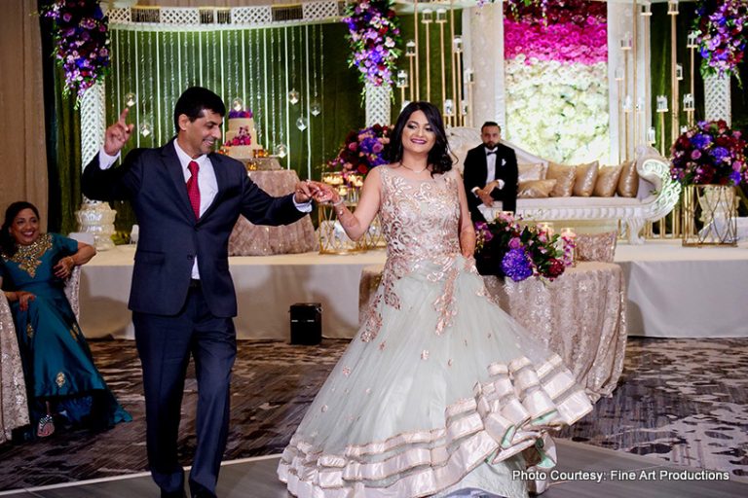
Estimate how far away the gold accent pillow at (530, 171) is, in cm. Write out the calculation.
Edges: (518, 172), (545, 172)
Physical size ≈ 32.7 cm
Size in the image = 545 − 518 = 27 px
Focal length ≈ 1030 px
Distance = focal length × physical size / size in the image = 1030 × 32.7 / 27 = 1247.4 cm
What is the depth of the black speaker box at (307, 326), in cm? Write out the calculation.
Edges: (305, 302), (305, 345)
Physical size ≈ 34.9 cm
Size in the image = 345 − 302 = 43 px
Distance = focal length × physical size / size in the image = 1030 × 34.9 / 43 = 836.0 cm
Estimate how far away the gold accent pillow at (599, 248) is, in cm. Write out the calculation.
Edges: (576, 246), (616, 246)
Physical size ≈ 26.2 cm
Size in the image = 616 − 576 = 40 px
Distance = focal length × physical size / size in the image = 1030 × 26.2 / 40 = 674.6 cm
